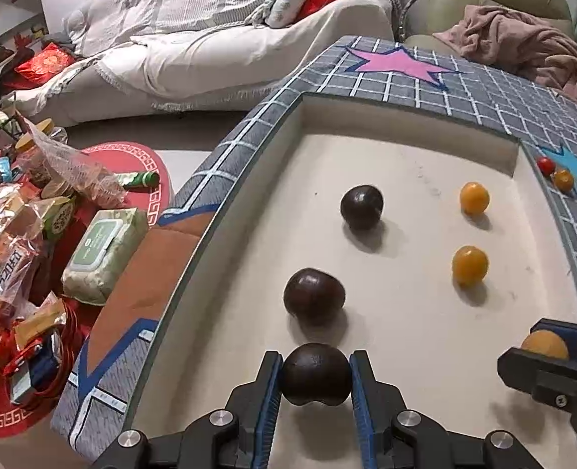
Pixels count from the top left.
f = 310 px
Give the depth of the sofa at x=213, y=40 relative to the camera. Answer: 1.02m
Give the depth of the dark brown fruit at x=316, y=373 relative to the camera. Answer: 0.10m
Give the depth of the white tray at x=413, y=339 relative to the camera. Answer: 0.14m
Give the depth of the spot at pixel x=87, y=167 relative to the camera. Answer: 0.51m
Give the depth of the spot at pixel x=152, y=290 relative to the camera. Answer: 0.17m
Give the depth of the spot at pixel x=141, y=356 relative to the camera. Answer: 0.14m
